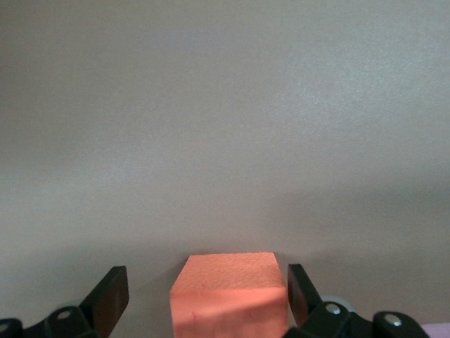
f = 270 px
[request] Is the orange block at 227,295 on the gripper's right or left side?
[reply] Right for the orange block at 227,295.
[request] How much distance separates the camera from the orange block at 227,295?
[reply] About 13.6 cm from the camera.
